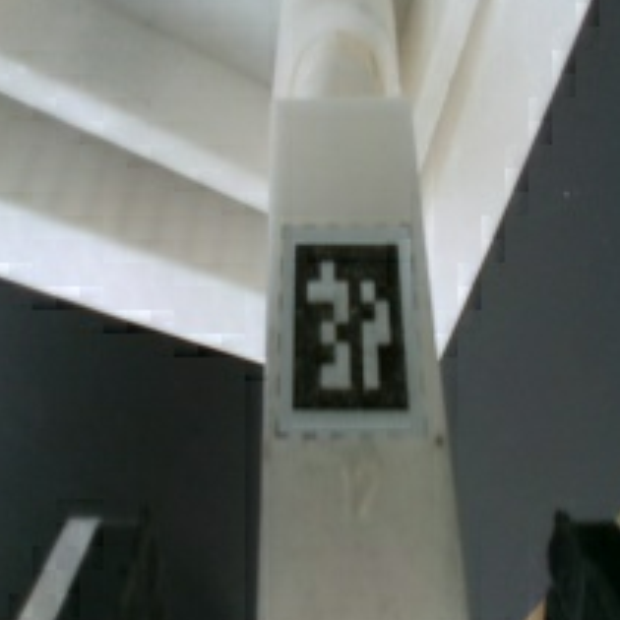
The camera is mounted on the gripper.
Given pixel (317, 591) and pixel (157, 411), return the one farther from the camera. Pixel (157, 411)
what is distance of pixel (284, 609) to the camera 6.9 cm
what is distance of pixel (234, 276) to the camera 15.4 cm
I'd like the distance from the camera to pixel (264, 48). 14.3 cm
